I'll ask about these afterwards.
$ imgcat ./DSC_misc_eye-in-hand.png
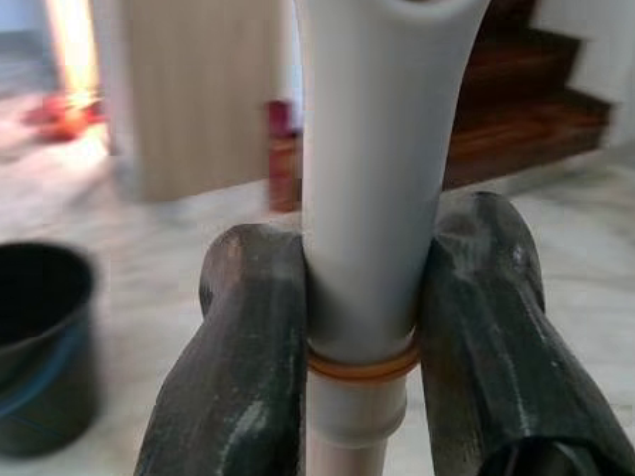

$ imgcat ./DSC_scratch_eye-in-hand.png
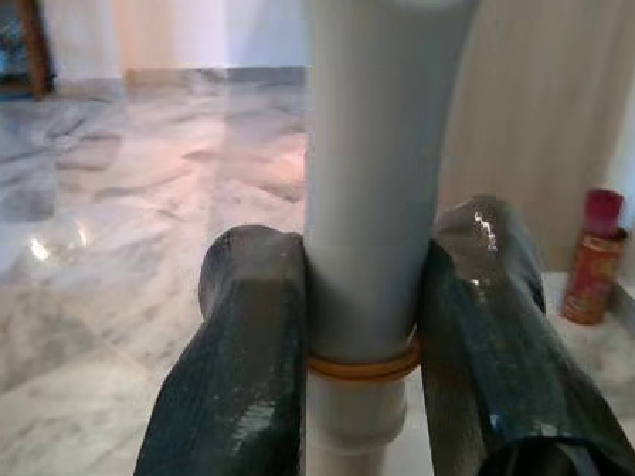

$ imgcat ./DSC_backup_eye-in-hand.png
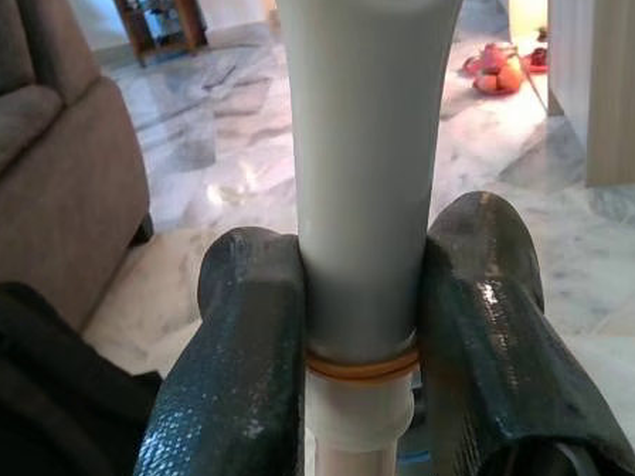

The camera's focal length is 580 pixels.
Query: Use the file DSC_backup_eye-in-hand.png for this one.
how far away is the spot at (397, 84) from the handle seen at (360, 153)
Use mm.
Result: 10 mm or so.
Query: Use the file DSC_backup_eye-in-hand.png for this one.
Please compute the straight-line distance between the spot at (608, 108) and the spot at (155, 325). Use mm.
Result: Estimated: 1061 mm.
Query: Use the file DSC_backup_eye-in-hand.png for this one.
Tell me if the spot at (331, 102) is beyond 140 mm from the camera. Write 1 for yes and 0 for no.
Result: 0
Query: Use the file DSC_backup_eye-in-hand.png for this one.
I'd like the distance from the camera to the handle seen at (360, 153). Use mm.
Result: About 75 mm.
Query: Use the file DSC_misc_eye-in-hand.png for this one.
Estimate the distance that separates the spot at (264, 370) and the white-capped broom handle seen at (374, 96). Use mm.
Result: I'd say 34 mm.
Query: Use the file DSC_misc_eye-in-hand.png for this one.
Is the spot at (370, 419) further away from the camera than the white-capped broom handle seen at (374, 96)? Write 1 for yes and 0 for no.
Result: 1
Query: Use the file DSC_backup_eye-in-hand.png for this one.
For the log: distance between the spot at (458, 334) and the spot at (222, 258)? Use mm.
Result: 36 mm
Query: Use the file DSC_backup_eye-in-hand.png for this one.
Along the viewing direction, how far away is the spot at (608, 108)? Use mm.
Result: Roughly 1167 mm from the viewpoint.
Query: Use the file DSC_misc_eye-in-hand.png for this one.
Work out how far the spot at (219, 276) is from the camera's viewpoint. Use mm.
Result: Its depth is about 82 mm.
